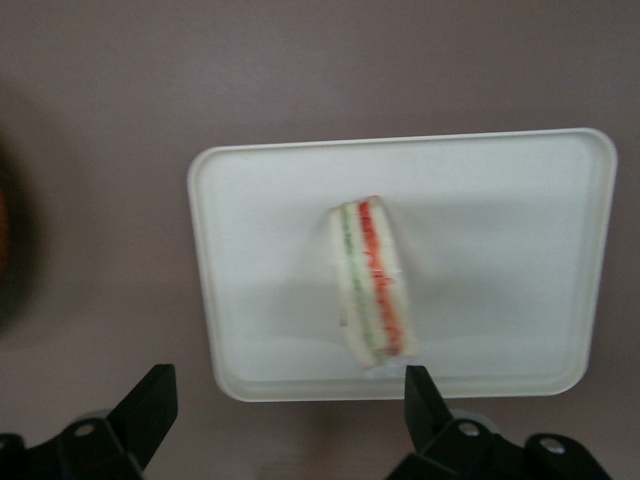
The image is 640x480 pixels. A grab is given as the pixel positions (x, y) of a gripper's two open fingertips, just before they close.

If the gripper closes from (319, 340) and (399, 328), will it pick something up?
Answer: No

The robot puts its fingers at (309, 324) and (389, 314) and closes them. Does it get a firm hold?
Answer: No

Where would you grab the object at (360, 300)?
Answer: [[329, 288], [410, 273]]

